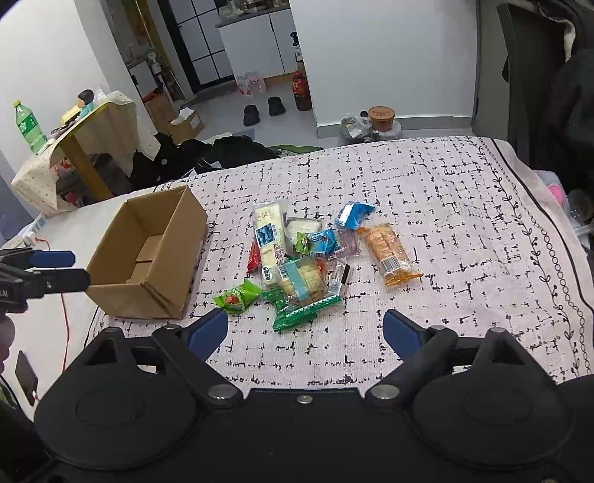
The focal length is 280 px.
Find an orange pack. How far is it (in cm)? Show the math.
Pixel: (388, 250)
Edge pixels: (374, 261), (402, 245)
Size in pixels = √((402 − 374)² + (261 − 245)²) = 32 px
True size ≈ 4.1 cm
Distance = focal length × true size / size in pixels = 280 × 4.1 / 32 = 35.9 cm
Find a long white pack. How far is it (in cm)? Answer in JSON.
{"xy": [267, 238], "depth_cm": 38.5}
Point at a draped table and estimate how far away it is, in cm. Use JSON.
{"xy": [85, 137], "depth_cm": 99.2}
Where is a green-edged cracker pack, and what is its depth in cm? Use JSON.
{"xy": [302, 280], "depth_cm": 32.0}
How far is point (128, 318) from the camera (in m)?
0.389
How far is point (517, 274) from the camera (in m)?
0.289
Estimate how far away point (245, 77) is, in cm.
213.2
